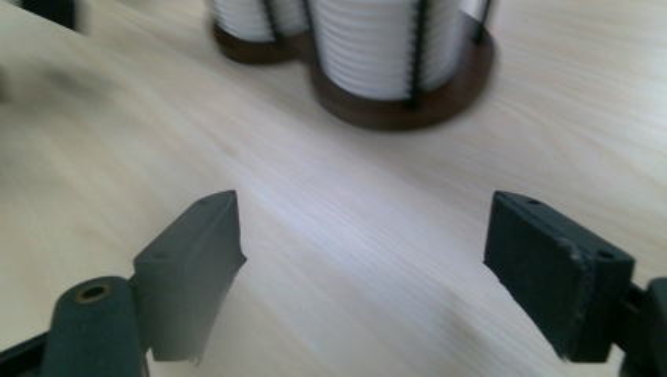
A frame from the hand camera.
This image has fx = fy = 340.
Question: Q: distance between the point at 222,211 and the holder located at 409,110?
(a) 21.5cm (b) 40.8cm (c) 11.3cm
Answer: c

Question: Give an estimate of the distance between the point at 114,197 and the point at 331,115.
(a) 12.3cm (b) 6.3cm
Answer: a

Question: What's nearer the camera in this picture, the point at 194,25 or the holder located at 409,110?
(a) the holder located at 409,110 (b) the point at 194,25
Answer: a

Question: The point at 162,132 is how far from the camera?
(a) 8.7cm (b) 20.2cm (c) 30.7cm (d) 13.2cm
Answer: b

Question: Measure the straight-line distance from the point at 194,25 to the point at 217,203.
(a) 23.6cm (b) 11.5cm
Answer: a

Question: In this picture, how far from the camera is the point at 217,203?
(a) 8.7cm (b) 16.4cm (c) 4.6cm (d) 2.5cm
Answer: a

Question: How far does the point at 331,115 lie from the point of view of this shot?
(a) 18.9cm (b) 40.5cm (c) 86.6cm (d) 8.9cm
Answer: a

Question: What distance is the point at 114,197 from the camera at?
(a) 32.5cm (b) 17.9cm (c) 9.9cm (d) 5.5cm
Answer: b

